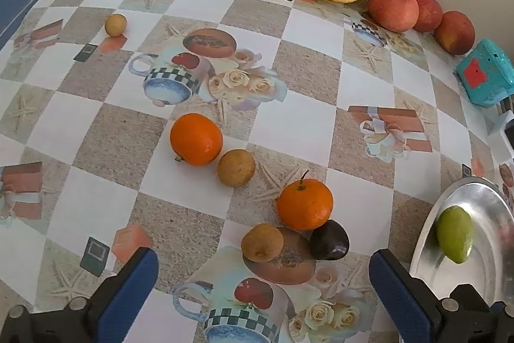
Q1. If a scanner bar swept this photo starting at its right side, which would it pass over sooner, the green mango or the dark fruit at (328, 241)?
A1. The green mango

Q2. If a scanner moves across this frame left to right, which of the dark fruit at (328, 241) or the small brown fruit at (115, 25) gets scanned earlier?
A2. The small brown fruit

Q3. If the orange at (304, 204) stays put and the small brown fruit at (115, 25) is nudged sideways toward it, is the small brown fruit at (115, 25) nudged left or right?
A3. Right

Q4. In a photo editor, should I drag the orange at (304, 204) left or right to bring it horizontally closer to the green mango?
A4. Right

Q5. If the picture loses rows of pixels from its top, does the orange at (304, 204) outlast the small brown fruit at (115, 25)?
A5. Yes

